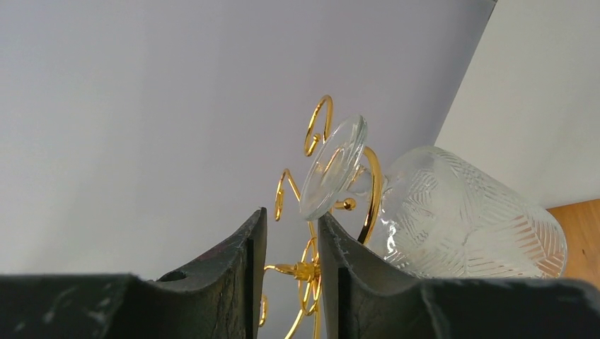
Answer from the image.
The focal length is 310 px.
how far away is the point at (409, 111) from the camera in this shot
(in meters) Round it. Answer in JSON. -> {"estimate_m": 0.66}
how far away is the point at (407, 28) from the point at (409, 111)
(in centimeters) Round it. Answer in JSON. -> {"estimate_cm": 16}
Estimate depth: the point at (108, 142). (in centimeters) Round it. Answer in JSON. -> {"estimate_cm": 60}
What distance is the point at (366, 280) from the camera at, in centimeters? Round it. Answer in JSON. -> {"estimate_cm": 7}
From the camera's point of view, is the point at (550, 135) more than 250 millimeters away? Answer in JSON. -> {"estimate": true}
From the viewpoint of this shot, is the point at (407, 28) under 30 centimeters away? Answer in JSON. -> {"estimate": false}
